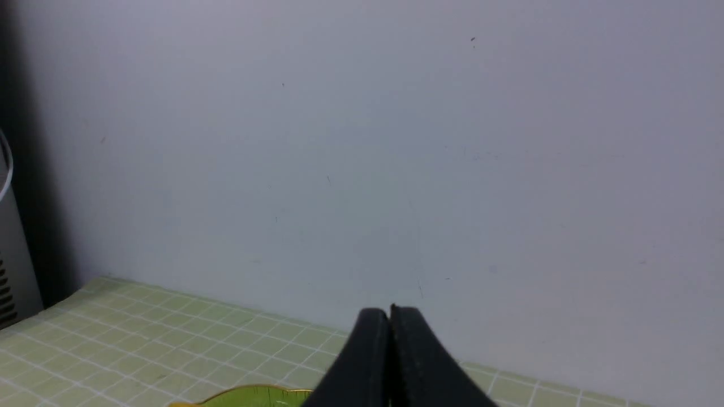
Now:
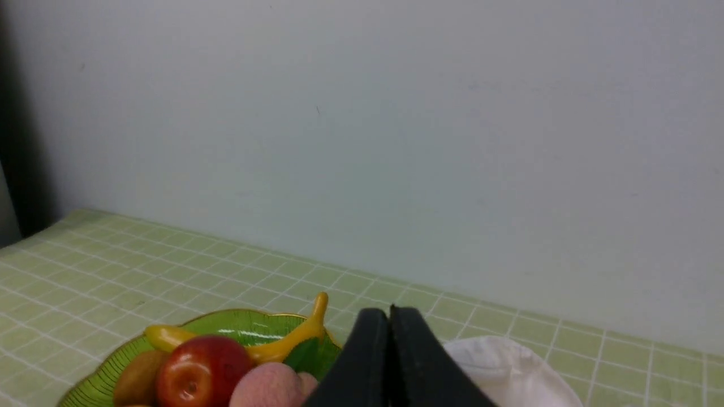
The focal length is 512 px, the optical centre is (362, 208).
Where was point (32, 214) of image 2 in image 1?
[52, 282]
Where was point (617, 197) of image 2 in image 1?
[630, 269]
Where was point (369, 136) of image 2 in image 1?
[384, 209]
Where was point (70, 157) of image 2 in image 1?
[94, 228]
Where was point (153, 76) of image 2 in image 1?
[176, 153]
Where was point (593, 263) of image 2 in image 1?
[610, 333]
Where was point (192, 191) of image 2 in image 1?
[211, 261]
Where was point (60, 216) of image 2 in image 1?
[79, 284]
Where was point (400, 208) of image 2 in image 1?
[416, 278]
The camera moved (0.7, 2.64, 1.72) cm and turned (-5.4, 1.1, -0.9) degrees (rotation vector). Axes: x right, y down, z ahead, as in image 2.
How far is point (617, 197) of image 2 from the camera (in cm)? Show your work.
Match in image 1: (630, 269)
Lens distortion: small
Corrected for the turn = (630, 269) rotated by (5.4, -1.1, 0.9) degrees = (615, 224)
Disparity in y = 224 - 197 = 27 px
Pixels from centre = 224 - 208 = 16 px
Depth = (focal length * move down - pixels from centre * move ahead) / disparity = (512 * 2.64 - 16 * 1.72) / 27 = (1351.68 - 27.52) / 27 = 1324.16 / 27 = 49.0 cm
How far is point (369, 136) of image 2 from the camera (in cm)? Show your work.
Match in image 1: (384, 209)
Lens distortion: small
Corrected for the turn = (384, 209) rotated by (5.4, -1.1, 0.9) degrees = (375, 161)
Disparity in y = 161 - 136 = 25 px
Pixels from centre = 161 - 208 = -47 px
Depth = (focal length * move down - pixels from centre * move ahead) / disparity = (512 * 2.64 - (-47) * 1.72) / 25 = (1351.68 - (-80.84)) / 25 = 1432.52 / 25 = 57.3 cm
